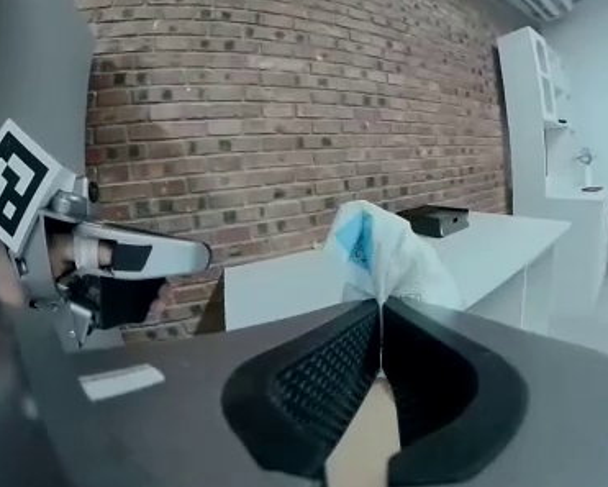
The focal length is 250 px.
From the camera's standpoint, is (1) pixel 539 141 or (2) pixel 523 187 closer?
(1) pixel 539 141

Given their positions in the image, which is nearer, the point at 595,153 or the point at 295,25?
the point at 295,25

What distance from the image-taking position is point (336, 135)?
35.03 inches

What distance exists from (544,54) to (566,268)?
4.837 ft

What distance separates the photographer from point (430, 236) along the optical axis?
0.87 meters

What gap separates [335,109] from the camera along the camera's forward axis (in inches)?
33.91

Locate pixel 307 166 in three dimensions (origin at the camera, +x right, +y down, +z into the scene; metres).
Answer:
(0.004, -0.278, 0.891)

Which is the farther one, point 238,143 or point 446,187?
point 446,187

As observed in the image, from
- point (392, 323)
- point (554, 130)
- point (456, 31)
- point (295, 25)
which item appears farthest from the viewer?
point (554, 130)

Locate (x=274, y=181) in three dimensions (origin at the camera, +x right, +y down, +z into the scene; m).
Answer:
(-0.108, -0.213, 0.875)

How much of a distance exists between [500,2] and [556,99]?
38.39 inches

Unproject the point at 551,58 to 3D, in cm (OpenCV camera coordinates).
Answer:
(172.8, -129.4, 84.8)

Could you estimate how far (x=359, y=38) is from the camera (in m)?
0.80

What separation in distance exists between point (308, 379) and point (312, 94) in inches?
37.36

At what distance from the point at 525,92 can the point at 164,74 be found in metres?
1.85

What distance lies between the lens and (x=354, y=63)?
82.9 centimetres

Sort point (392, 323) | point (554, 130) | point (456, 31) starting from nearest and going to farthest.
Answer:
point (392, 323)
point (456, 31)
point (554, 130)

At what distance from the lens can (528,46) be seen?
0.76 meters

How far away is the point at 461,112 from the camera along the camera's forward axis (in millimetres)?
1037

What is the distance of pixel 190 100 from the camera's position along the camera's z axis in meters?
0.73

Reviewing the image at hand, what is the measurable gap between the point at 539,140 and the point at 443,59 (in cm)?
79.7

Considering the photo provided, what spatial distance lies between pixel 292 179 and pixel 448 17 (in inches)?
52.24

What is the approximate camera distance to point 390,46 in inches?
33.17
